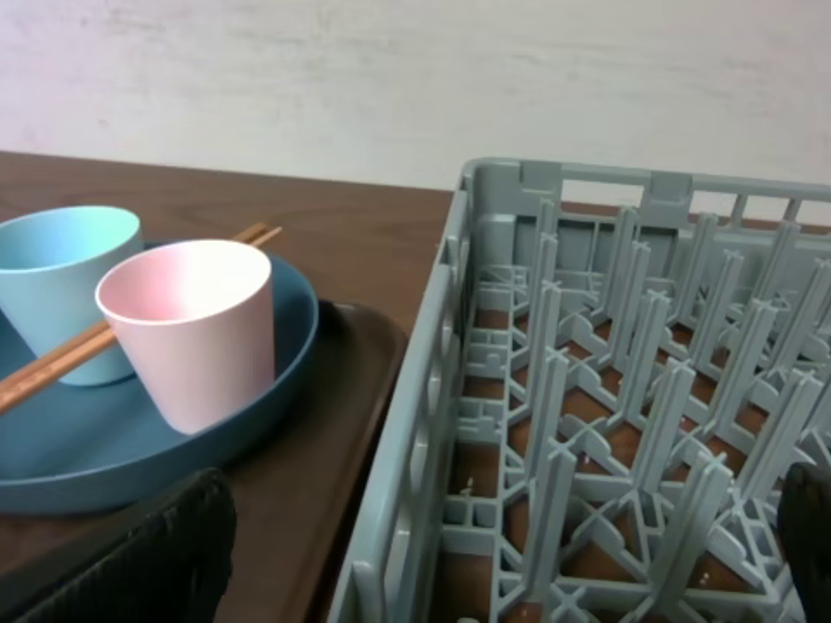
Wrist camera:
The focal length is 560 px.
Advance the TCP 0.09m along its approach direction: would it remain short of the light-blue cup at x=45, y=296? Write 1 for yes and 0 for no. 1
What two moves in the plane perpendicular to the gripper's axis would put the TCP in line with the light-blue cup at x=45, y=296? left 0.219m, down 0.036m
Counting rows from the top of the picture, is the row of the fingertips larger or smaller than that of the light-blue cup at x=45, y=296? larger
